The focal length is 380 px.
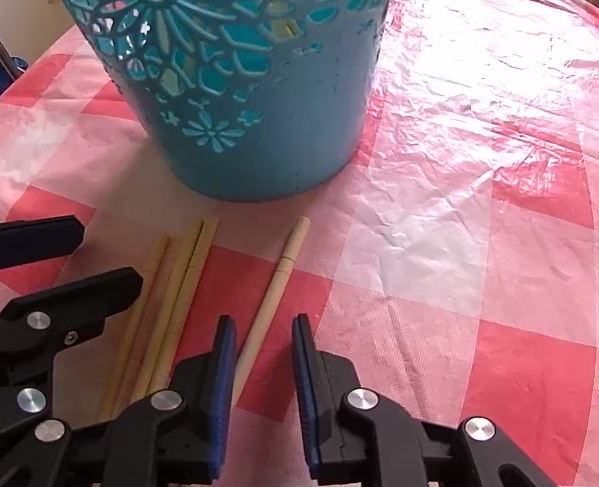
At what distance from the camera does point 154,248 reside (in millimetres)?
151

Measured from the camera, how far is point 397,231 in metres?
0.15

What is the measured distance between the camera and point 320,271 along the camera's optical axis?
143 millimetres

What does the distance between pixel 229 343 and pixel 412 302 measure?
0.223ft

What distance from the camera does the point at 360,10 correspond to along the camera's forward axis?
92mm

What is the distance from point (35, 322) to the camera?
0.281ft

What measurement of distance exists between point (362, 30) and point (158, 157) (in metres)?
0.12

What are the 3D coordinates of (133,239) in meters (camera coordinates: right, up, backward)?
(-0.072, 0.001, -0.154)

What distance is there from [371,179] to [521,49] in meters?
0.17

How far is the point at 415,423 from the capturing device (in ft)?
0.24

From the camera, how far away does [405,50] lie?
0.668 ft

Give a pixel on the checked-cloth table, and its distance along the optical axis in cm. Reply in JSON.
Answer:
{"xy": [540, 192], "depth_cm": 15.2}

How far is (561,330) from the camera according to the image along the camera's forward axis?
0.12m

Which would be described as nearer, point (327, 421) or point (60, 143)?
point (327, 421)

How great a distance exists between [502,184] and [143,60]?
0.503 ft

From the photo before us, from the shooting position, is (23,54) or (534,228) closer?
(534,228)

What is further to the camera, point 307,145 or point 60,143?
point 60,143

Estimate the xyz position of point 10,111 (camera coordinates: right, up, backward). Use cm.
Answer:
(-21.2, 9.8, -20.9)
